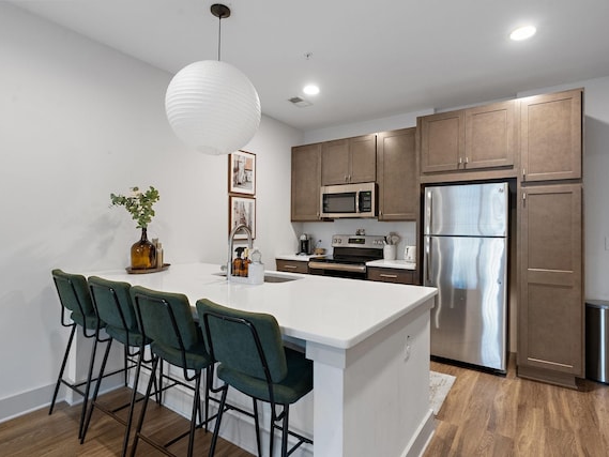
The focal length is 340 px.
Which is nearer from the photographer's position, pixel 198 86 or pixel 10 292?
pixel 198 86

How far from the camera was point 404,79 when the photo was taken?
313 cm

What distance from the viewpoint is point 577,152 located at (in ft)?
8.78

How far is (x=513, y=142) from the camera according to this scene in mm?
2948

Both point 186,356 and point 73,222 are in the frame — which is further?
point 73,222

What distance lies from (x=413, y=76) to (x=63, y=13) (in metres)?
2.73

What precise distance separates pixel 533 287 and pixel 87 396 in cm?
338

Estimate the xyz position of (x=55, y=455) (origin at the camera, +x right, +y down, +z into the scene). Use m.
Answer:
(-1.36, 1.24, 1.83)

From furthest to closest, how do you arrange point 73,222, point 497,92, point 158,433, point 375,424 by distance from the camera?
point 497,92, point 73,222, point 158,433, point 375,424

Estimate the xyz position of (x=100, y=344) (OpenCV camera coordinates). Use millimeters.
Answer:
(-1514, 856, 2487)

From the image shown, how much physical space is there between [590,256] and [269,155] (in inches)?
137

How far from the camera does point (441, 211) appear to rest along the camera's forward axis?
320 cm

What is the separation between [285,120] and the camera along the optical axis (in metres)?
4.39

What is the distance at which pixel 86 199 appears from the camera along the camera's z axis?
2.50 m

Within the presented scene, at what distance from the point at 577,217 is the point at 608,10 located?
1.44 m

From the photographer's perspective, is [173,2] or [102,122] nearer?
[173,2]

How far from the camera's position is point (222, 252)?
141 inches

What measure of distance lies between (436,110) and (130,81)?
10.3ft

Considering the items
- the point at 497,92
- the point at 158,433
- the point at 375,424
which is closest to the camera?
the point at 375,424

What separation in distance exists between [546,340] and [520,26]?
243cm

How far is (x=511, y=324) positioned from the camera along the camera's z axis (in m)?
3.39

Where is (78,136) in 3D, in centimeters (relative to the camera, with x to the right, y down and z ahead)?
(-165, -67, 246)

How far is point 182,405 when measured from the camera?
223 centimetres
